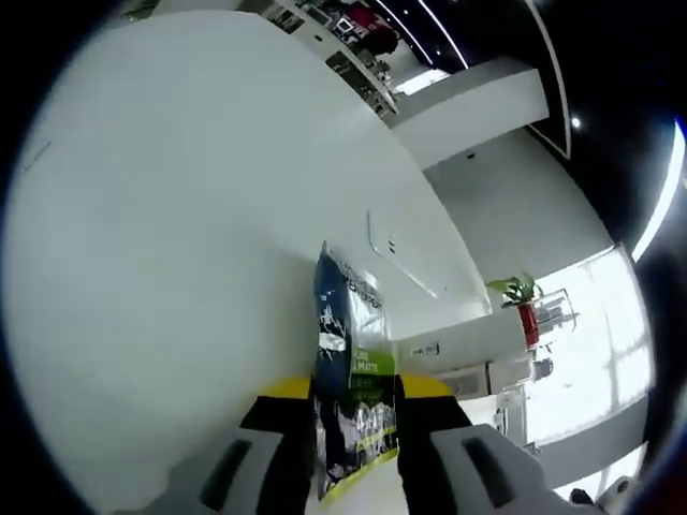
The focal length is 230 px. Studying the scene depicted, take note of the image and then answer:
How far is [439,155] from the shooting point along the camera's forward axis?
2.250 meters

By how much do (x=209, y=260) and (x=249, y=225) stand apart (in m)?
0.037

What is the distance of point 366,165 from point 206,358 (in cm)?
33.2

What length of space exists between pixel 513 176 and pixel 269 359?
3.255 meters

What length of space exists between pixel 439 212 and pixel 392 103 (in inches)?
67.39

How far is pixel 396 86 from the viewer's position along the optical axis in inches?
149.83

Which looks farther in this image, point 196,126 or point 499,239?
point 499,239

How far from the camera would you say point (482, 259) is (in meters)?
2.250

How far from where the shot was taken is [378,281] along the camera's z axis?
9.06 inches

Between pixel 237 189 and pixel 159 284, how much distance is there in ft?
0.267

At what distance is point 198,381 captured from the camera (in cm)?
7.5

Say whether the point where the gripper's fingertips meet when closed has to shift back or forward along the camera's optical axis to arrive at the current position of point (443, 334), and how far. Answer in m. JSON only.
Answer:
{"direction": "forward", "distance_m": 0.053}

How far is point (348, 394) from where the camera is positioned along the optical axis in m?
0.124

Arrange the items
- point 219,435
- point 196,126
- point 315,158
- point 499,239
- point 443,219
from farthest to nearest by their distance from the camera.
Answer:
point 499,239 → point 443,219 → point 315,158 → point 196,126 → point 219,435

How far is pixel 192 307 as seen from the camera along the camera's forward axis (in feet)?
0.284

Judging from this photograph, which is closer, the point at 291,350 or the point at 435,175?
the point at 291,350

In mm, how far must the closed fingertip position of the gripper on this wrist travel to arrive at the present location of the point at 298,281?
60

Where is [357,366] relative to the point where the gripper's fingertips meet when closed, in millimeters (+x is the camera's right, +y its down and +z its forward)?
(5, 12, 18)

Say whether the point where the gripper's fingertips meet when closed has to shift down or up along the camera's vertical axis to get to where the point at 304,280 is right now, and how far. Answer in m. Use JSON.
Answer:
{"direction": "up", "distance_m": 0.045}

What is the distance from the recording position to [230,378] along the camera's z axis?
8.9 cm

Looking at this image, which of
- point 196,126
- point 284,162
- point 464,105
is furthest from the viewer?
point 464,105

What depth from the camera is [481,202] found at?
8.007ft

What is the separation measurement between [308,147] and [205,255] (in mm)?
173

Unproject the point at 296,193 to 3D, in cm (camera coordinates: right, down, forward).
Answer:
(-4.7, -6.5, 17.5)

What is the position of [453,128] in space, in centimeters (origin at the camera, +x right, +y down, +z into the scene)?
(107.1, -155.3, 191.7)

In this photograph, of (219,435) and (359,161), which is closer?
(219,435)

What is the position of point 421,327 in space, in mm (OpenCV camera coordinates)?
(88, 73, 282)
